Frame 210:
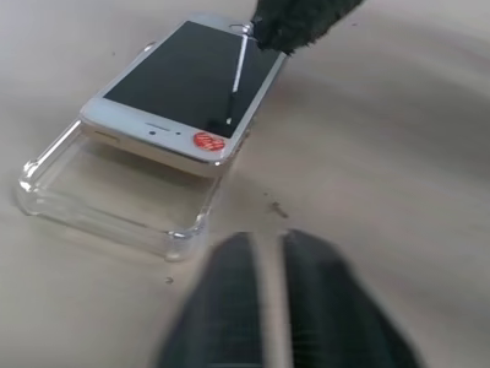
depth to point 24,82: 6.9 inches
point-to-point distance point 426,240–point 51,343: 4.8 inches
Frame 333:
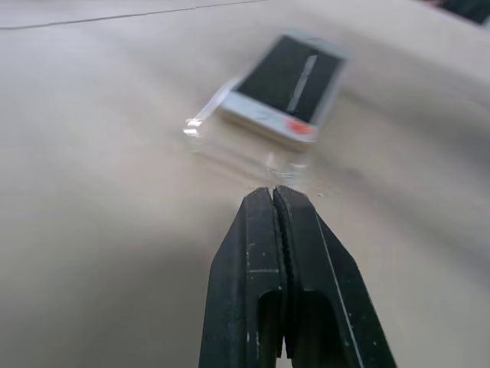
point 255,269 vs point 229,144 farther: point 229,144
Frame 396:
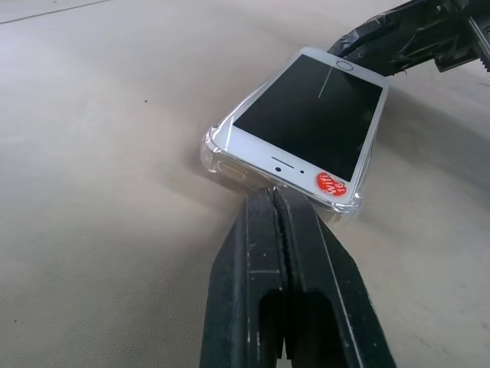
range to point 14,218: 3.5 inches
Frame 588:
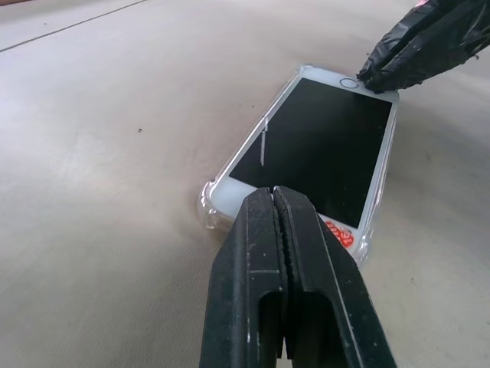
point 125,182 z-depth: 4.5 inches
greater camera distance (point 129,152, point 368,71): point 368,71
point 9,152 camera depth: 4.6 inches
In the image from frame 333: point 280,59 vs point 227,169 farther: point 280,59
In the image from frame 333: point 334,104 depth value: 7.0 inches
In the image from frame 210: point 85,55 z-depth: 7.9 inches
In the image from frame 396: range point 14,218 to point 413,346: 4.9 inches
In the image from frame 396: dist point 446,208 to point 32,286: 6.2 inches
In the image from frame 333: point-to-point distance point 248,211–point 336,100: 5.2 inches
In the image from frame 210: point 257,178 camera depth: 6.7 inches
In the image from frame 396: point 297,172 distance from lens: 4.2 inches
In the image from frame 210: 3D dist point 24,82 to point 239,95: 3.1 inches
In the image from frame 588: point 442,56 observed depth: 5.6 inches
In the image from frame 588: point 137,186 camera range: 4.5 inches
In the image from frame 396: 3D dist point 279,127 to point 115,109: 2.7 inches
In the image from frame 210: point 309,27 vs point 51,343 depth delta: 2.2 inches
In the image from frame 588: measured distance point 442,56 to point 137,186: 5.9 inches
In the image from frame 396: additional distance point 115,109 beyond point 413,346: 1.5 inches
